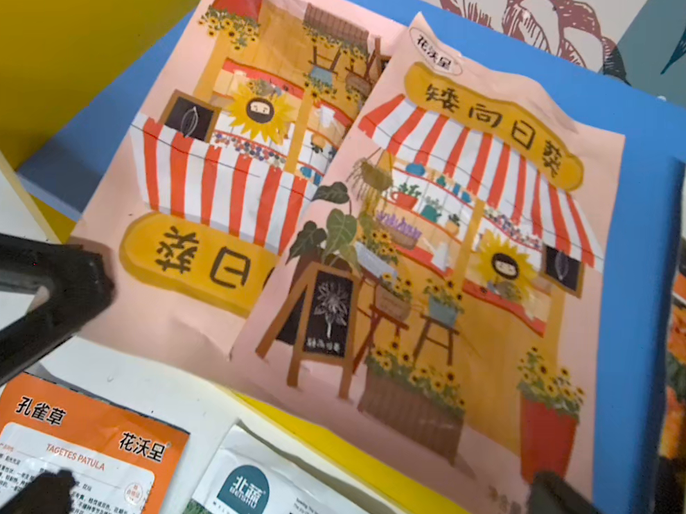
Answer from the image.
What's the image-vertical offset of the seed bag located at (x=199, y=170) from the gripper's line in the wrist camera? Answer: 34 mm up
